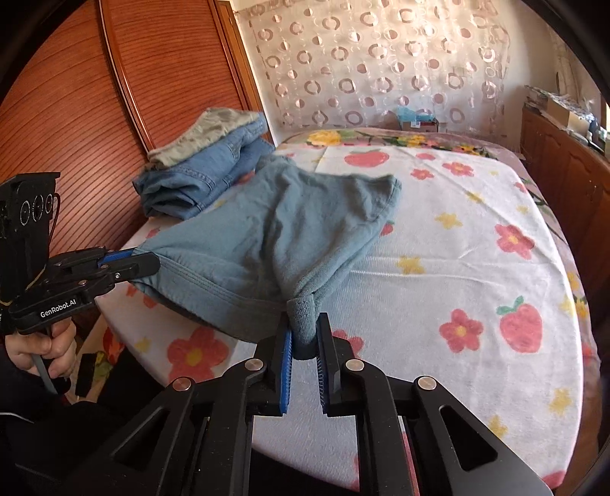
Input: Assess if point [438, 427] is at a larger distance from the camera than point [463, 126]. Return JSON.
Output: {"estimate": false}
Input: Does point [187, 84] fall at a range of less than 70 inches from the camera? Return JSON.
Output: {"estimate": true}
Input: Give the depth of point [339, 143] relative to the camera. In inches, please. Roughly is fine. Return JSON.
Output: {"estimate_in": 47}
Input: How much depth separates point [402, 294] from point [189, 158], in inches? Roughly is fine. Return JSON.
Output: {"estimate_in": 6}
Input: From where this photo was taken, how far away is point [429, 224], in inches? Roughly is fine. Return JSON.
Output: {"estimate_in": 10}
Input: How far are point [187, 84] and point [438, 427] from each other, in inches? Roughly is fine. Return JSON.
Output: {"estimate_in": 50}
